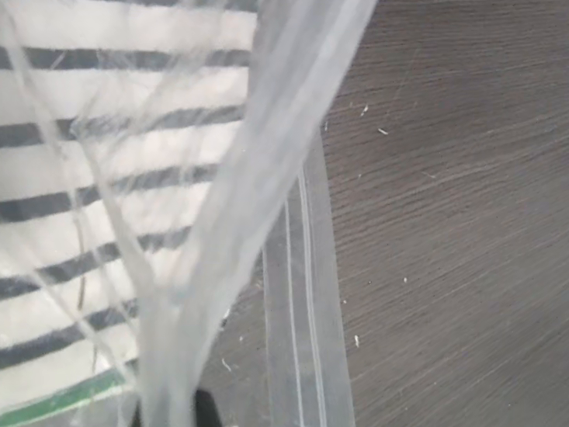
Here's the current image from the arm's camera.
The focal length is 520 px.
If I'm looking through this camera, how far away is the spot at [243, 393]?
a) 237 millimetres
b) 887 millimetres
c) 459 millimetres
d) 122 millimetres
a) 237 millimetres
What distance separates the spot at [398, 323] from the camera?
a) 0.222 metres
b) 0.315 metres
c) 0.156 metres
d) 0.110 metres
b) 0.315 metres
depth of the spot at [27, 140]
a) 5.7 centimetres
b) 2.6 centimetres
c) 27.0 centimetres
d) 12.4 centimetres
d) 12.4 centimetres
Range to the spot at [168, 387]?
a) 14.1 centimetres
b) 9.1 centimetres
b) 9.1 centimetres
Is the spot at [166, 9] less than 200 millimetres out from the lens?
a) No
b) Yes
b) Yes
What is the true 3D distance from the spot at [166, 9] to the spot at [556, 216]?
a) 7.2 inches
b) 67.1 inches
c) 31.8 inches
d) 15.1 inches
d) 15.1 inches
